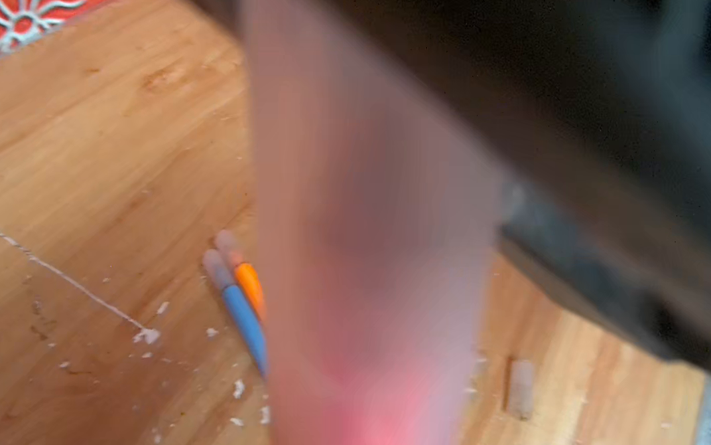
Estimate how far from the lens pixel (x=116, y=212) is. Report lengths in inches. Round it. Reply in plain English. In camera coordinates, pixel (x=116, y=212) has a depth of 15 in.
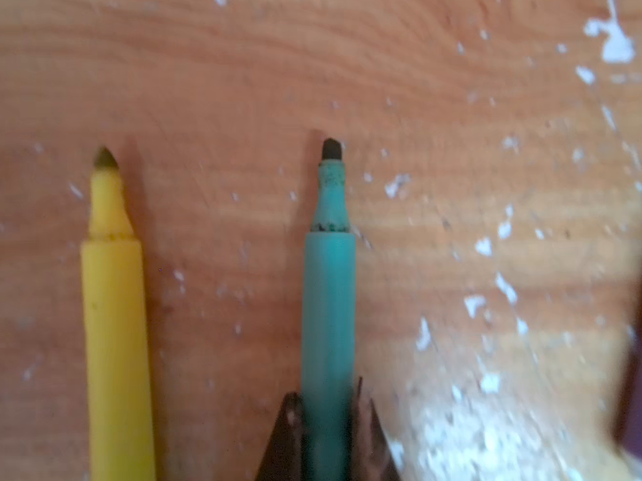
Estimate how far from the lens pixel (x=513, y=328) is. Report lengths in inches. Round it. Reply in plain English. In camera coordinates, pixel (x=513, y=328) has a depth of 4 in.
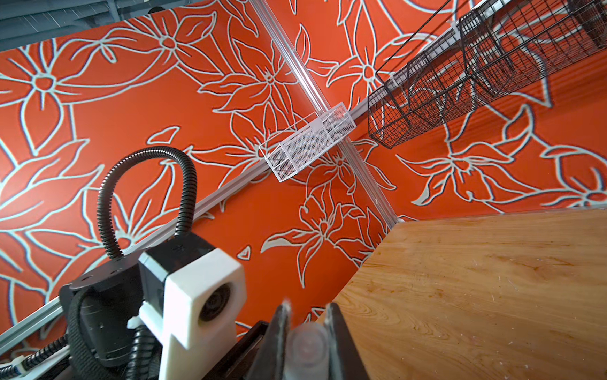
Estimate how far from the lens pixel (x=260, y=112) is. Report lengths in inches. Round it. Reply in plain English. In camera coordinates, pixel (x=260, y=112) has a depth of 30 in.
